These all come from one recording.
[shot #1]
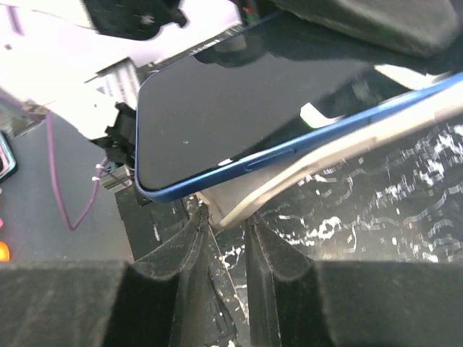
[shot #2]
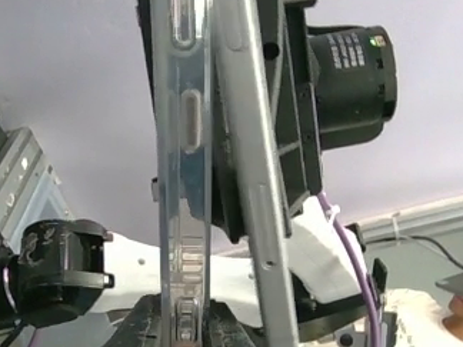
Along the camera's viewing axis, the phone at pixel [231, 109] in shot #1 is 10 cm out.
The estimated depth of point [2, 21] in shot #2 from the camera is 66 cm.
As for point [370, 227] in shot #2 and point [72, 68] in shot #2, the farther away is point [370, 227] in shot #2.
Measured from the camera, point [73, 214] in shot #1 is 58 cm away.
